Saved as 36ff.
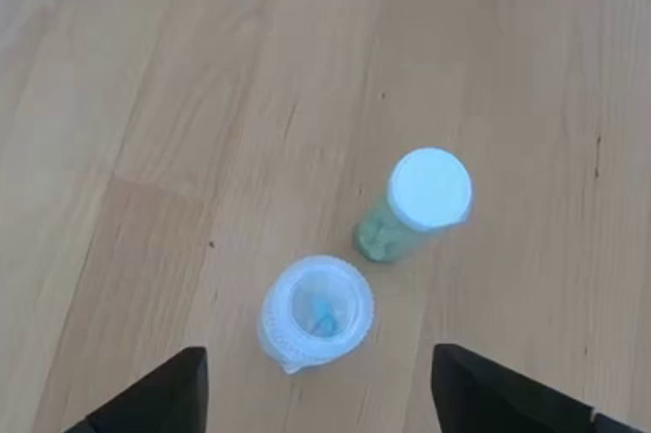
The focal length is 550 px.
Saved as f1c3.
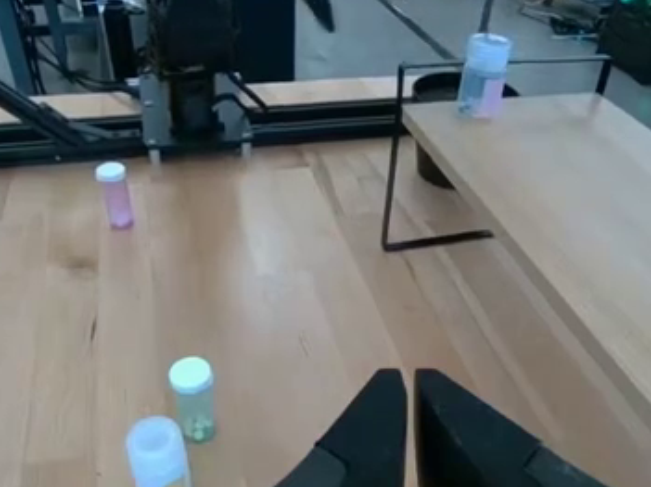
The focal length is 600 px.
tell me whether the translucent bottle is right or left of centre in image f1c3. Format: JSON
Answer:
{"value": "right"}
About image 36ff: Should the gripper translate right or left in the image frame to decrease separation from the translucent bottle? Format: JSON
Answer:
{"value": "right"}
